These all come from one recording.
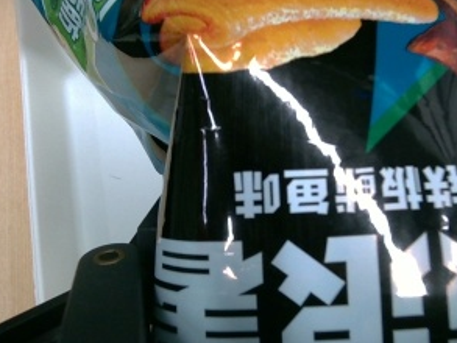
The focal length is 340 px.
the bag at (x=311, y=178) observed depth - 2.3in.
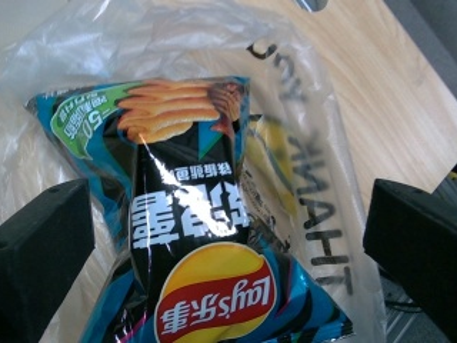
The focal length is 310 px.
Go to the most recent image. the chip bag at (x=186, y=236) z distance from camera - 5.4in.
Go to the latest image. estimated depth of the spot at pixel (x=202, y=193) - 5.6in.
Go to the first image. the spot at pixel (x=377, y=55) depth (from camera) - 2.3in.
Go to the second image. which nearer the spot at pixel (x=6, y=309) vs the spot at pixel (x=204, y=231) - The spot at pixel (x=6, y=309).
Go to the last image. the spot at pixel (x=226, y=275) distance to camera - 5.5in.
